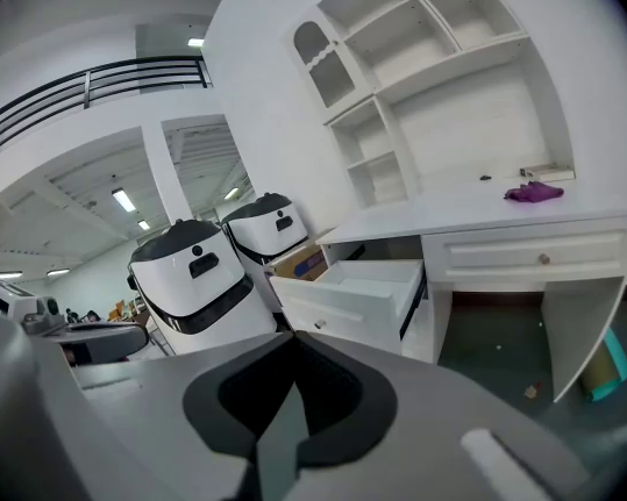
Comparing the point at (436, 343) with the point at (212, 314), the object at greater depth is the point at (212, 314).
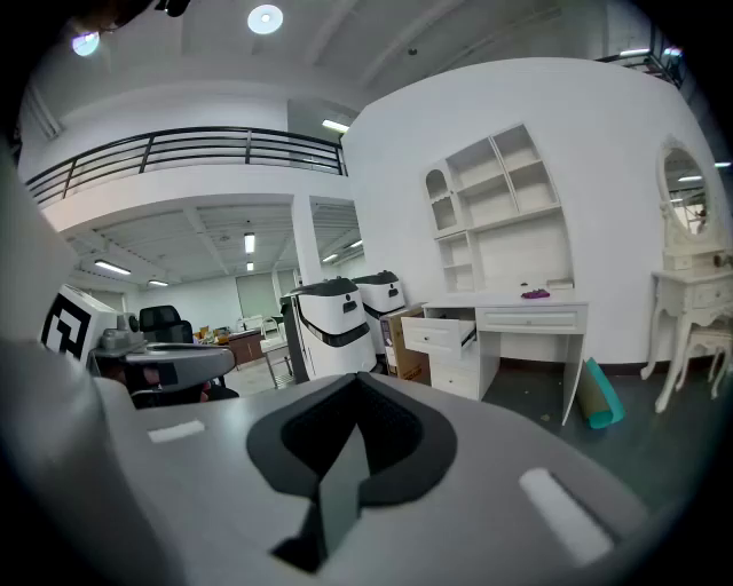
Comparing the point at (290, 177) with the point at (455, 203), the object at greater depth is the point at (290, 177).
